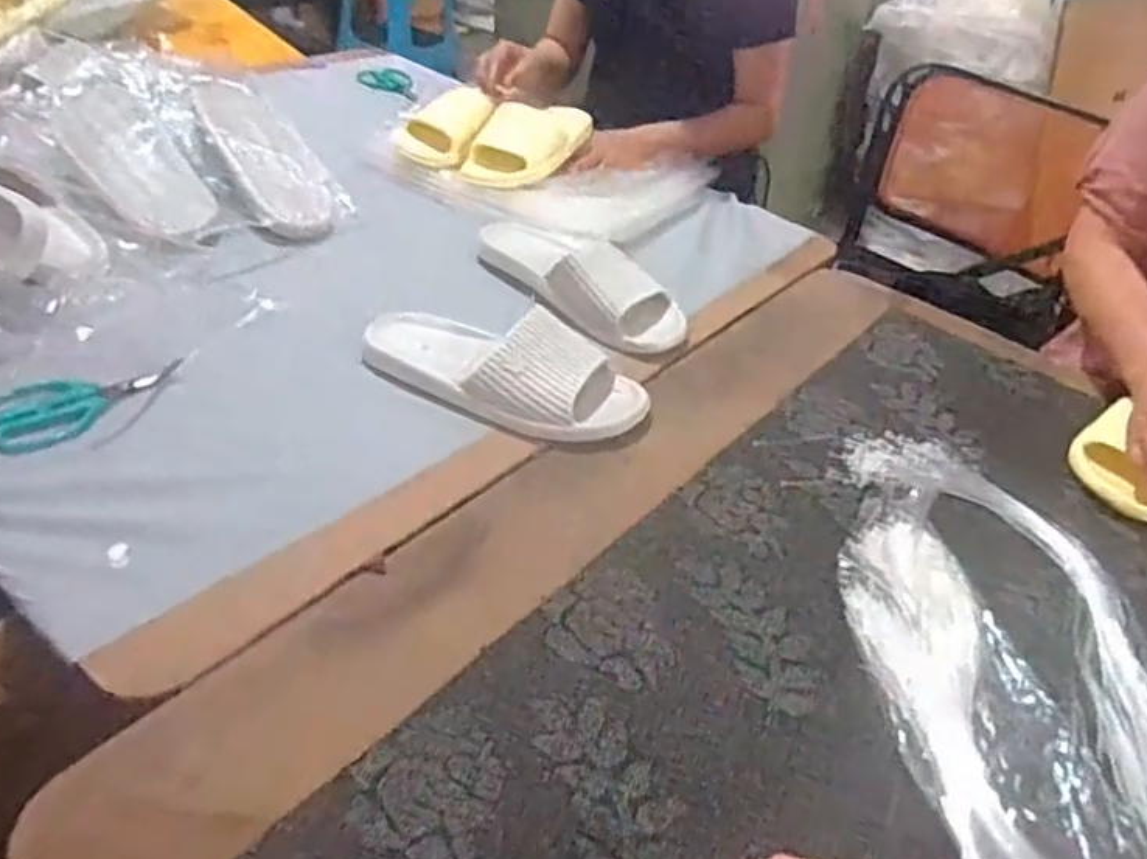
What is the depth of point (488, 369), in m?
0.826
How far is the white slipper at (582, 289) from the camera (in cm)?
101.8
